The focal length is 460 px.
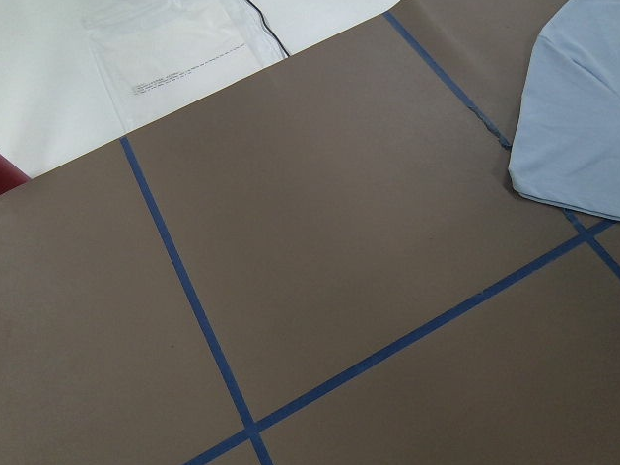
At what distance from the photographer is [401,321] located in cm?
47.1

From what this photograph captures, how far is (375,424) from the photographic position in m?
0.434

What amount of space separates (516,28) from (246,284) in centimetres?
49.4

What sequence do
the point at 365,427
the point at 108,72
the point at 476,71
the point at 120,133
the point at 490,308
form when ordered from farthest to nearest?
the point at 108,72
the point at 120,133
the point at 476,71
the point at 490,308
the point at 365,427

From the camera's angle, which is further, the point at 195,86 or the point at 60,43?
the point at 60,43

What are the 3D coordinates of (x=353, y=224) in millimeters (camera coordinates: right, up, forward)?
(49, 10, 521)

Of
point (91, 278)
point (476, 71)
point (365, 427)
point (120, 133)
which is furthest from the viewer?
point (120, 133)

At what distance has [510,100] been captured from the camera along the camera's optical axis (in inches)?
22.44

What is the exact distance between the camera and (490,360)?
1.472 feet

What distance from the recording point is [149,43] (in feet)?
2.658

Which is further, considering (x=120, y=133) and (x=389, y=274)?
(x=120, y=133)

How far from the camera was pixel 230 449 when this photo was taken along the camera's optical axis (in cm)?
43.7

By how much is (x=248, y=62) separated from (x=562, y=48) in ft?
1.535

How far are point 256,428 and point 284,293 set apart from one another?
13.6cm

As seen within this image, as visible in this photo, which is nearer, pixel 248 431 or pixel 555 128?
pixel 248 431

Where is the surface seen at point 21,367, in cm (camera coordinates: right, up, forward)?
(-30.8, -14.5, 48.7)

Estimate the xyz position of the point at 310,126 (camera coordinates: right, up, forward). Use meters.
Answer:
(0.001, 0.134, 0.581)

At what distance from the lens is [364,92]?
1.955 ft

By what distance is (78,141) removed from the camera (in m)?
0.738

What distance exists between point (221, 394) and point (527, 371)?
0.986 ft

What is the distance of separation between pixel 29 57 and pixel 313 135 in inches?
23.72

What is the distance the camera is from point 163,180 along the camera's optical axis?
1.861 feet
